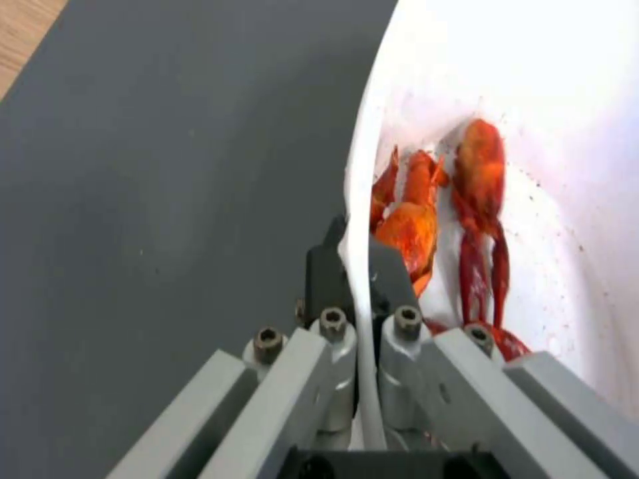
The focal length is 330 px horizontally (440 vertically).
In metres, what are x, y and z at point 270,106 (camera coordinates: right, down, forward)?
(-0.032, -0.063, 0.204)

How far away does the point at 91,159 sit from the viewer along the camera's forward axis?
172 mm

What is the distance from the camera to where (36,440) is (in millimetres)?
134

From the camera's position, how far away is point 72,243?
0.16 m

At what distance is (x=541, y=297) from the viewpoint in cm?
20.2

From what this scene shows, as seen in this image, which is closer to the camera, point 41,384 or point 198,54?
point 41,384

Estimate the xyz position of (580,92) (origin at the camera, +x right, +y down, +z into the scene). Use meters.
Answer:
(0.148, -0.062, 0.182)

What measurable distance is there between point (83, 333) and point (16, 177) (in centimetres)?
7.3

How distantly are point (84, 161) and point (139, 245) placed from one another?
0.05 m

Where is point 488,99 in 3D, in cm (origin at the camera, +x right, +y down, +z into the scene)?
(10.1, -6.2, 19.2)

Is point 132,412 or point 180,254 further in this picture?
point 180,254

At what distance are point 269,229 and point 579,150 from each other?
0.19 meters

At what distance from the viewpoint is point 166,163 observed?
0.590 feet

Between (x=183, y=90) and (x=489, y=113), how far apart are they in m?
0.19

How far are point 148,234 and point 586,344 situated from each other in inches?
10.21

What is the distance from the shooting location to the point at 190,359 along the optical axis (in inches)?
6.11

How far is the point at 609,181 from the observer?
0.617 ft

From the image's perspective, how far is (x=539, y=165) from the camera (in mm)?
207

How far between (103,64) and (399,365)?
0.21m

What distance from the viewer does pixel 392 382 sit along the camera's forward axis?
100 millimetres

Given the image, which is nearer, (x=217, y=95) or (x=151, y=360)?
(x=151, y=360)
